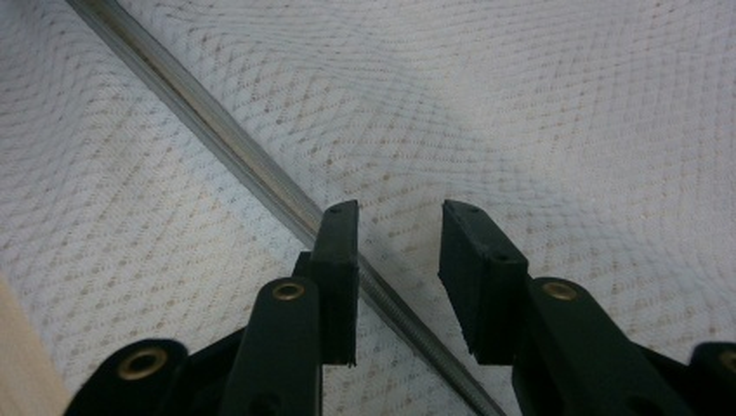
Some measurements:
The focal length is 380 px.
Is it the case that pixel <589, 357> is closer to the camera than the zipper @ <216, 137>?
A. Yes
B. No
A
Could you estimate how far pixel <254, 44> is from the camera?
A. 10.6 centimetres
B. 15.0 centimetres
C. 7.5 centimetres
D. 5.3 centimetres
B
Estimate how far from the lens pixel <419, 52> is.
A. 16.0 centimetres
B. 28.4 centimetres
A
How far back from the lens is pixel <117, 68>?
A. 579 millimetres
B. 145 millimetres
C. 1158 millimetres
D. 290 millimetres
B
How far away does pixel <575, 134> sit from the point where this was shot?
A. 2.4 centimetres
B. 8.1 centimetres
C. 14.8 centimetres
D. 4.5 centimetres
C
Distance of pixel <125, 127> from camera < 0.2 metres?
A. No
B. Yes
B
